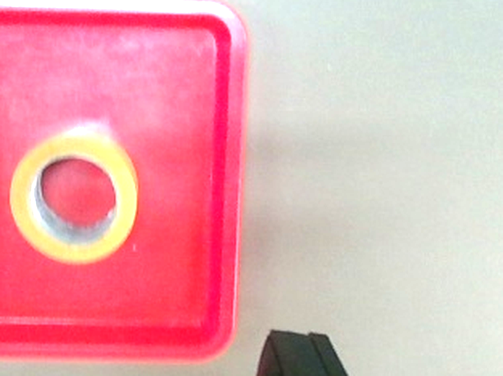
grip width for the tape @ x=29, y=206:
110 mm.
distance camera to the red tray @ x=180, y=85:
568 mm.
